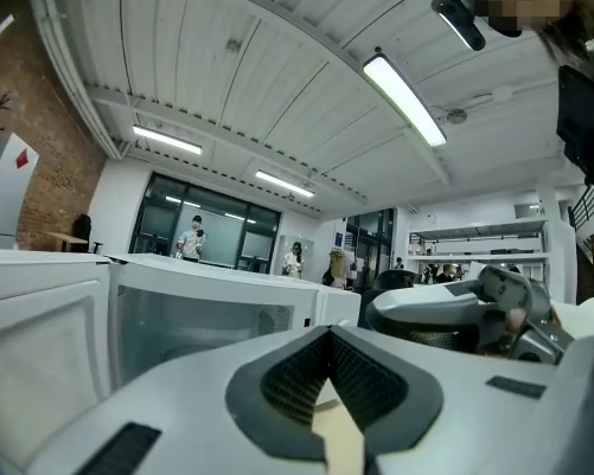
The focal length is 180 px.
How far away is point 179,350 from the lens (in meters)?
0.375

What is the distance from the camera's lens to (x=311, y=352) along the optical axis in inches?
3.30

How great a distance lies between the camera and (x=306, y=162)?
10.902ft

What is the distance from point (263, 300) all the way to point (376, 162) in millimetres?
3175

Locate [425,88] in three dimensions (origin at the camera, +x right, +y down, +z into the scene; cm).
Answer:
(117.8, -150.3, 117.0)

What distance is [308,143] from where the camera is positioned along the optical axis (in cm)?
275.9

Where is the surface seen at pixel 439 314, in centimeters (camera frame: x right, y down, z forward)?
(9.4, 5.3, 9.1)

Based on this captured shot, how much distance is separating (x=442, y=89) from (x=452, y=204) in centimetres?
283.5

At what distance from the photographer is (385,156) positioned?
2549mm

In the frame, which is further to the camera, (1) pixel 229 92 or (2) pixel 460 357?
(1) pixel 229 92

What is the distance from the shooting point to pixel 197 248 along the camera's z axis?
3.386 meters

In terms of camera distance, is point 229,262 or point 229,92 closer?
point 229,92

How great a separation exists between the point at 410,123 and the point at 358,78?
81.8 centimetres

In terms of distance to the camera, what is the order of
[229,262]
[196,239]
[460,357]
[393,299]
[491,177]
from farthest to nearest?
1. [229,262]
2. [196,239]
3. [491,177]
4. [393,299]
5. [460,357]

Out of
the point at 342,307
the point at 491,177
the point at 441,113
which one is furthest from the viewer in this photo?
the point at 491,177

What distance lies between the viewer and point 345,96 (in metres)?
1.714

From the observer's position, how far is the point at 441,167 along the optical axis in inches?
83.84

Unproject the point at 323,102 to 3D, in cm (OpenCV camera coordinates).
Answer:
(26.2, -166.1, 188.4)

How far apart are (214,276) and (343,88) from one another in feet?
7.419

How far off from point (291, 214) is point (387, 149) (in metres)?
3.161

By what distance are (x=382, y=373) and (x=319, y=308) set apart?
28.5cm

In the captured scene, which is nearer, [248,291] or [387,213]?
[248,291]

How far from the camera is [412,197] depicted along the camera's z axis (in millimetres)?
3245
